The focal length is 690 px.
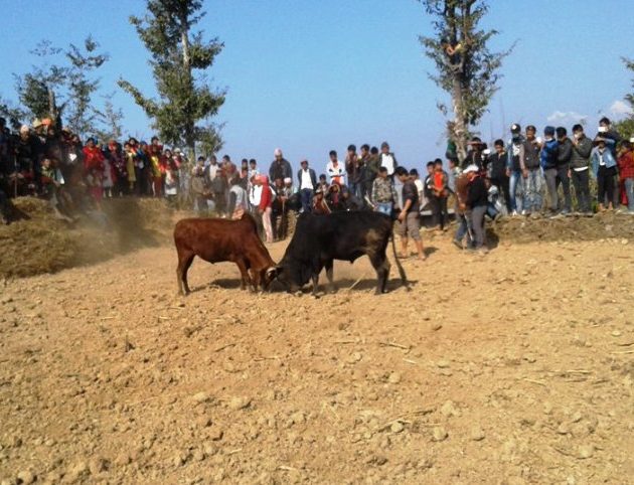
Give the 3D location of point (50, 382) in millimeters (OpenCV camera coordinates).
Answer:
(-2789, 1471, 7195)

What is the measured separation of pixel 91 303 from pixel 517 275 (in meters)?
6.79

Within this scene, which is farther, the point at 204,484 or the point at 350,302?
the point at 350,302

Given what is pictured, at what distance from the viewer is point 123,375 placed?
24.1ft

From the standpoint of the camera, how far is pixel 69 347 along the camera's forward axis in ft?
26.9

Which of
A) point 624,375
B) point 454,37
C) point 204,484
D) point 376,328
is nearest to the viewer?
point 204,484

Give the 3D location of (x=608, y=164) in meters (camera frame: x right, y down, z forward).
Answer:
(6.07, -1.62, 14.30)

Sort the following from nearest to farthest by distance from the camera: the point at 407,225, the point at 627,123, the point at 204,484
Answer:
the point at 204,484, the point at 407,225, the point at 627,123

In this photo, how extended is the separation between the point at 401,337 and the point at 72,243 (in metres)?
8.48

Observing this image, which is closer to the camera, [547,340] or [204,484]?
[204,484]

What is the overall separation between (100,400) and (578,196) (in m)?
11.5

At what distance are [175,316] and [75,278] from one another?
4.36m

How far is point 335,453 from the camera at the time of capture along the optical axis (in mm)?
5910

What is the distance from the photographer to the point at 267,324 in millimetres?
8852

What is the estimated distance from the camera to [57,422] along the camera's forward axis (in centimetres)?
646

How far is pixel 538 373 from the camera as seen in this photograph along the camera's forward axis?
715cm

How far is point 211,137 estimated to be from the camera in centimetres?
2141

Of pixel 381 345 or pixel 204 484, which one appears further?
pixel 381 345

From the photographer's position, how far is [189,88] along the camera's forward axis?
67.7ft

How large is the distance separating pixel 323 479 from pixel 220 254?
6.37m

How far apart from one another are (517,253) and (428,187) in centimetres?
311

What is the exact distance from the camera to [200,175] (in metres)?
18.9

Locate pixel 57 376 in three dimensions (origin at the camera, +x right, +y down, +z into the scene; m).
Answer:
(-2.77, 1.44, 7.35)
